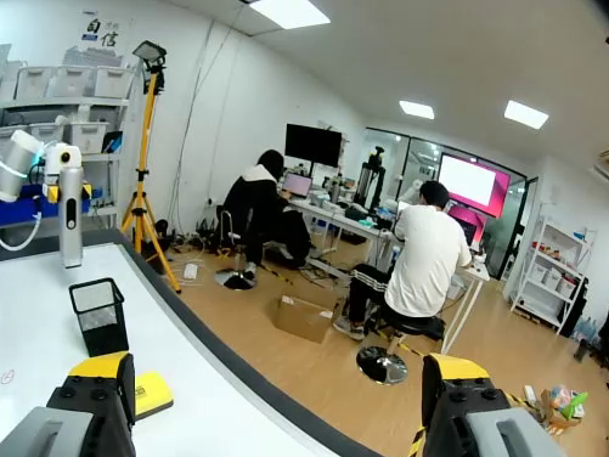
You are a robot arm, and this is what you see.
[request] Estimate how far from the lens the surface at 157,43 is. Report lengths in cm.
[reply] 177.0 cm
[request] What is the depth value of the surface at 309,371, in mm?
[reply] 1325 mm
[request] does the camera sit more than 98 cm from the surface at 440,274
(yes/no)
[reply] yes
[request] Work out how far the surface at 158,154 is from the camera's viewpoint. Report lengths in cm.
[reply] 224.7 cm
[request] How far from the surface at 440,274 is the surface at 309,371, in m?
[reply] 0.921 m
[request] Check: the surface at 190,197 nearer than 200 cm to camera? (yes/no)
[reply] no
